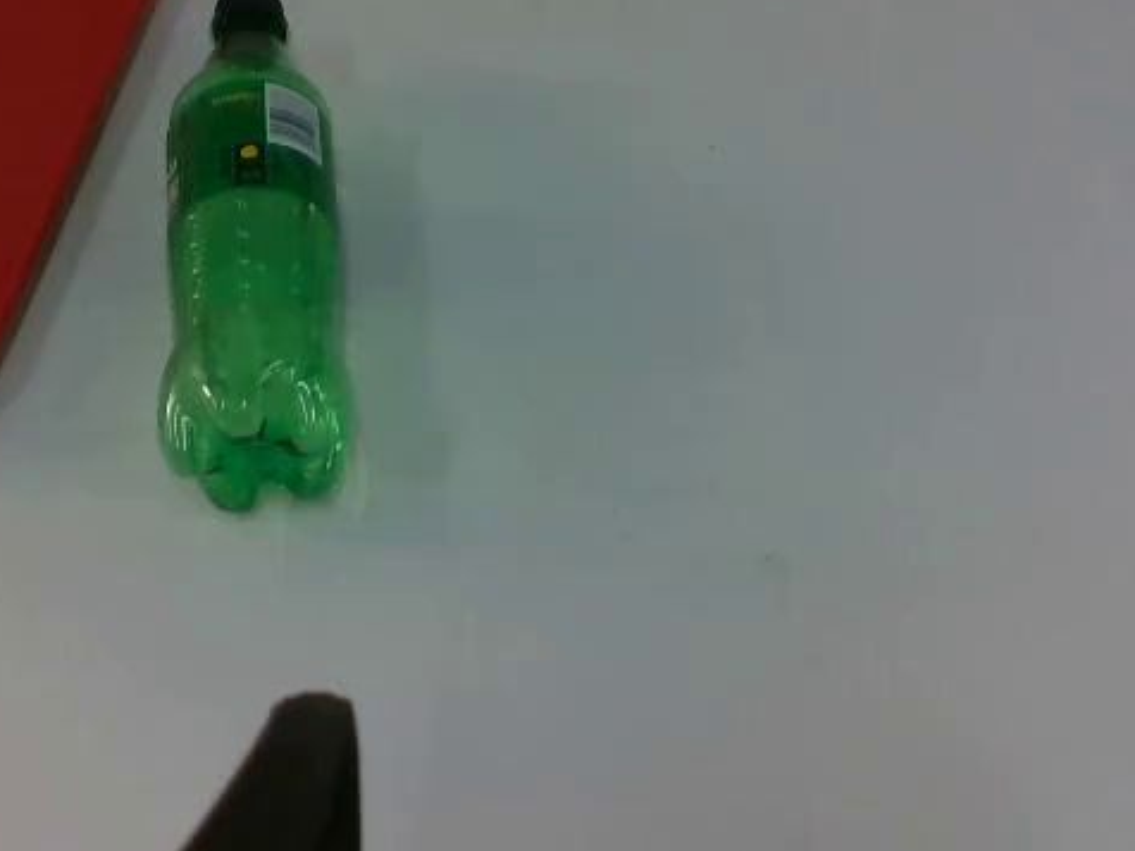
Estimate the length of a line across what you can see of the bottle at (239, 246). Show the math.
Real size ≈ 5.8 cm
Edge pixels: (168, 252), (339, 240)
Size in pixels = √((339 - 168)² + (252 - 240)²) = 171 px
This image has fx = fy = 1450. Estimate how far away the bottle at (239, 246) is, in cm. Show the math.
Depth = focal length · real size / size in pixels = 1450 · 5.8 / 171 = 49.2 cm
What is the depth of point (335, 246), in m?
0.504
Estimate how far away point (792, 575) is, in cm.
45.0
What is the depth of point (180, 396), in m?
0.472
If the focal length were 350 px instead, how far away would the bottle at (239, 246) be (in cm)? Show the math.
Depth = focal length · real size / size in pixels = 350 · 5.8 / 171 = 11.9 cm
